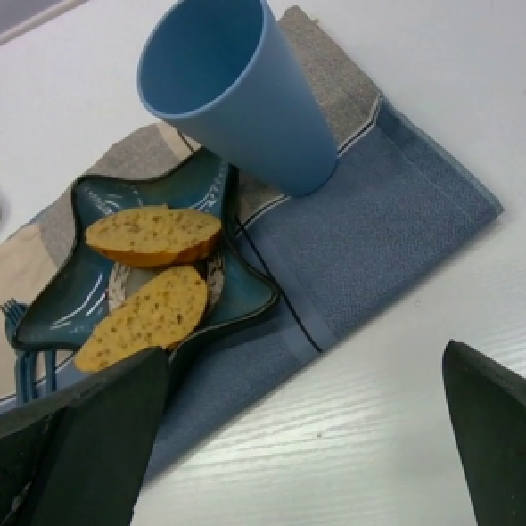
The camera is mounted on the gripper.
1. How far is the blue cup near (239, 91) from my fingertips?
approximately 15.6 centimeters
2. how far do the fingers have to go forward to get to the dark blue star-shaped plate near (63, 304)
approximately 15.1 centimeters
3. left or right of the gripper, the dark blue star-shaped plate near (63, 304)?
left
